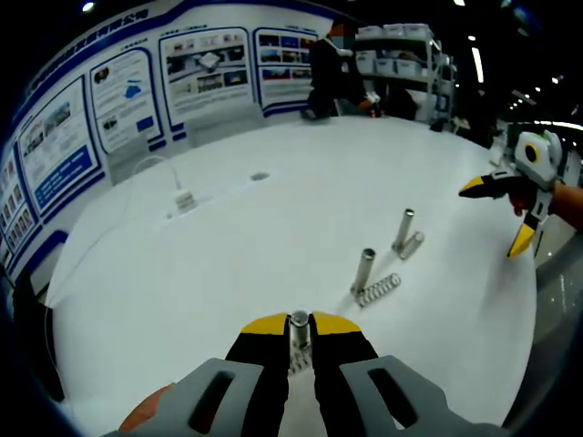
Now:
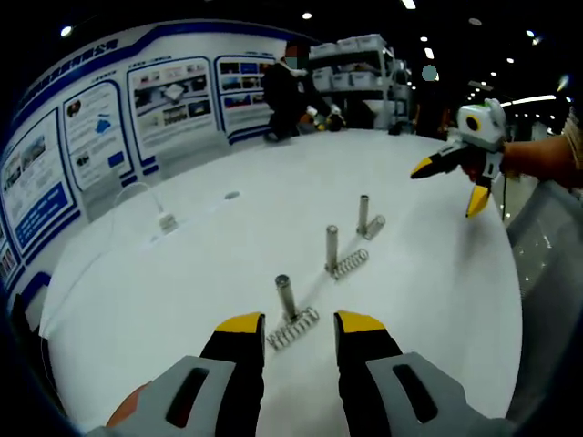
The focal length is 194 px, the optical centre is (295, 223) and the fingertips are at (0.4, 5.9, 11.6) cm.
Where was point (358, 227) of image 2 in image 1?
[394, 242]
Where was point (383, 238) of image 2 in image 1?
[418, 260]
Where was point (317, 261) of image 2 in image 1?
[343, 279]
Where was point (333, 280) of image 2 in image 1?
[358, 307]
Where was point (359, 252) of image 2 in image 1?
[391, 278]
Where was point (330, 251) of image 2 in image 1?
[361, 274]
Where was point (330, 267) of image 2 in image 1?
[356, 289]
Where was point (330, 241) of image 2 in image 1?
[364, 265]
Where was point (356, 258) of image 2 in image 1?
[387, 284]
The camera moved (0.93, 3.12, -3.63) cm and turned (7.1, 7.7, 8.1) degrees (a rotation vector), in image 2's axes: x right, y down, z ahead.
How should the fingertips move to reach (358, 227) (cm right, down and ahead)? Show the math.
Match in image 1: (394, 242)
Lens distortion: small
Without the rotation = (394, 242) rotated by (-7.1, -7.7, -8.1) degrees = (368, 253)
Disparity in y = 253 - 227 = 26 px
Pixels from centre = 253 - 223 = 30 px
Depth = (focal length * move down - pixels from centre * move ahead) / disparity = (194 * 3.12 - 30 * (-3.63)) / 26 = (605.28 - (-108.9)) / 26 = 714.18 / 26 = 27.5 cm
Right of the camera ≈ 9.3 cm
Down from the camera ≈ 0.6 cm
Offset = (right, down, depth) - fingertips = (9.3, 0.6, 27.5) - (0.4, 5.9, 11.6) = (8.9, -5.3, 15.9) cm
Is that point where the fingertips would close? no
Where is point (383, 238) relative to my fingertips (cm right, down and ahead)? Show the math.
Match in image 1: (418, 260)
Lens distortion: noticeable, but triangulation still works here
Without the rotation = (418, 260) rotated by (-7.1, -7.7, -8.1) degrees = (392, 267)
Disparity in y = 267 - 238 = 29 px
Pixels from centre = 267 - 223 = 44 px
Depth = (focal length * move down - pixels from centre * move ahead) / disparity = (194 * 3.12 - 44 * (-3.63)) / 29 = (605.28 - (-159.72)) / 29 = 765 / 29 = 26.4 cm
Right of the camera ≈ 12.9 cm
Down from the camera ≈ 2.2 cm
Offset = (right, down, depth) - fingertips = (12.9, 2.2, 26.4) - (0.4, 5.9, 11.6) = (12.5, -3.7, 14.8) cm
Is that point where the fingertips would close? no
